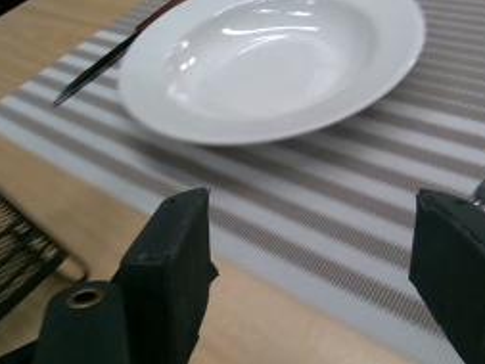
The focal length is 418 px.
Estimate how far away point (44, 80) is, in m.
0.38
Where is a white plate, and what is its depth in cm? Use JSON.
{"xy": [272, 48], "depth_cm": 33.2}
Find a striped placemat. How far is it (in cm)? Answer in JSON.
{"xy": [350, 189], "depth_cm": 23.6}
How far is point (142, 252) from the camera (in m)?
0.07
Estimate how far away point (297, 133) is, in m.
0.22
